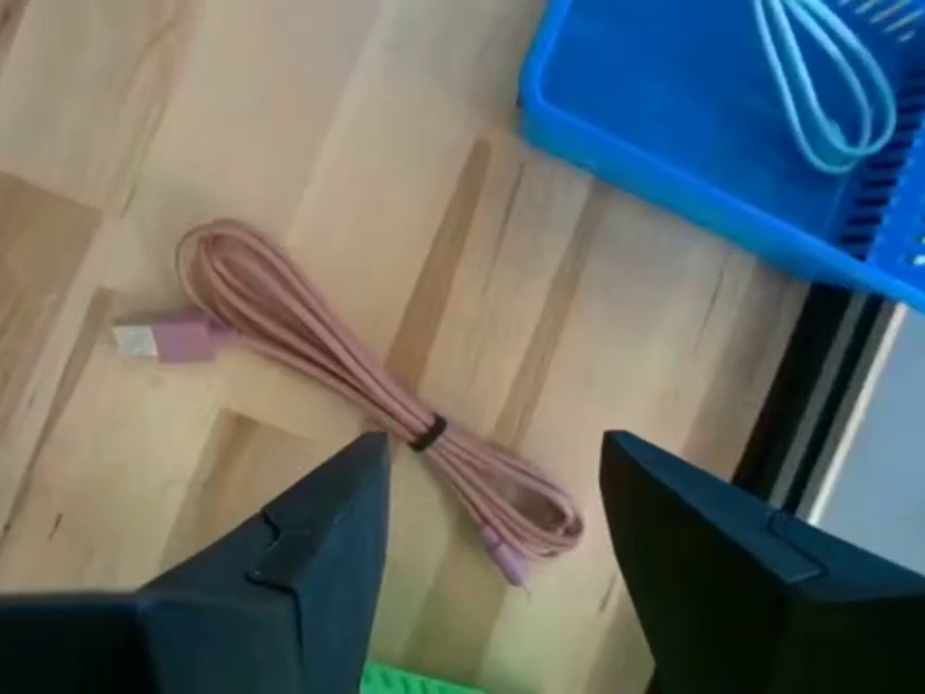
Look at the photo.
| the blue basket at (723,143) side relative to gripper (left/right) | right |
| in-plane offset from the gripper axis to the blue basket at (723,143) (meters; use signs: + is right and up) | (0.089, 0.046) |
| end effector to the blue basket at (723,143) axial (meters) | 0.139 |
